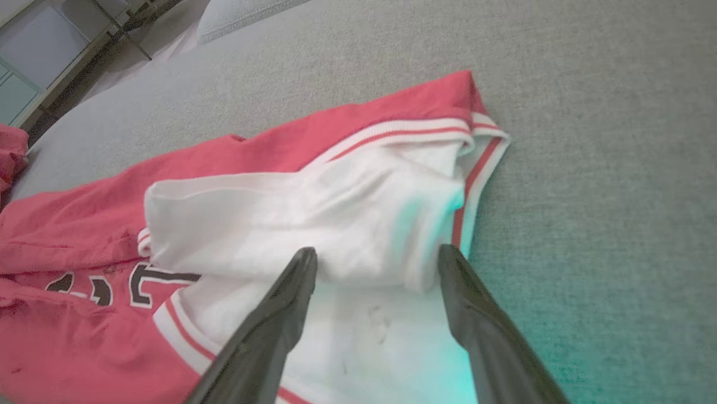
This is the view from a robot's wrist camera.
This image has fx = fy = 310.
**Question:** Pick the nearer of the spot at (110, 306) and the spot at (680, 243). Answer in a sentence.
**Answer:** The spot at (680, 243) sits closer.

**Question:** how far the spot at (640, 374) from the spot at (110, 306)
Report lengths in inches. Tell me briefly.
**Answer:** 9.6 inches or so.

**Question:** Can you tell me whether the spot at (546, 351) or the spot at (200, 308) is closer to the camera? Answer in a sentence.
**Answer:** It's the spot at (546, 351).

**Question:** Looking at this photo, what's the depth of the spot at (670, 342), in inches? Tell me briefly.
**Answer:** Maybe 3.3 inches.

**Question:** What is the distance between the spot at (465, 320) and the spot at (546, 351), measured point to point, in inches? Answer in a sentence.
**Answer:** The distance is about 1.6 inches.

